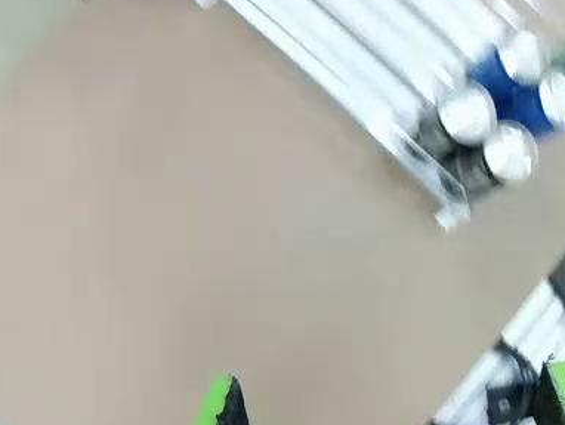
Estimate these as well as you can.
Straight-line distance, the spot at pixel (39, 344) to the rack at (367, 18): 19.3 inches.
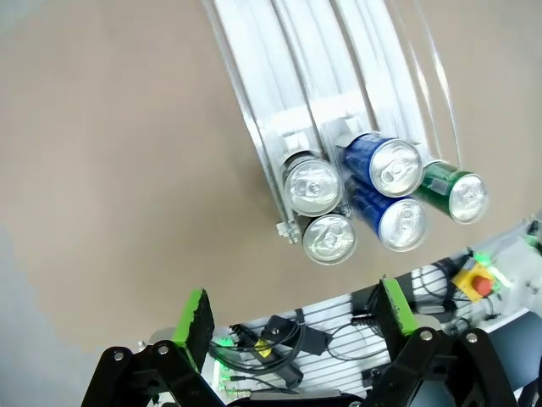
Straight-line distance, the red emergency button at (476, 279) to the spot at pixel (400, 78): 17.8 inches.
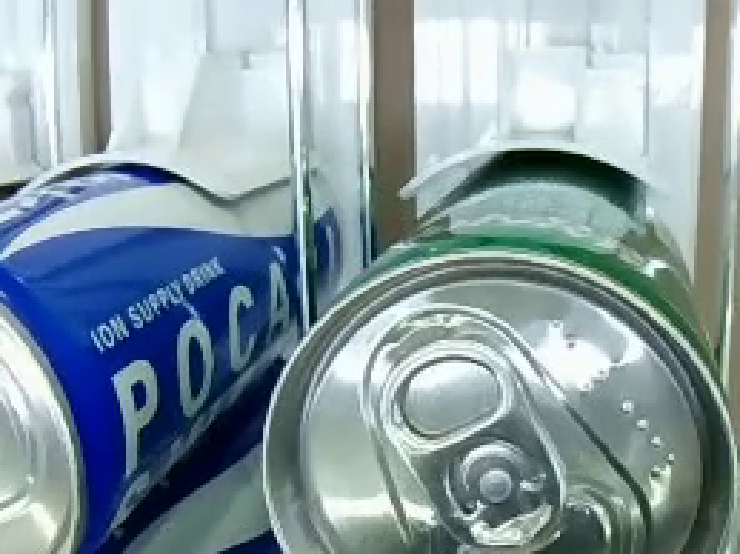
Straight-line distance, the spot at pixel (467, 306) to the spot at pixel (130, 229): 2.8 inches.
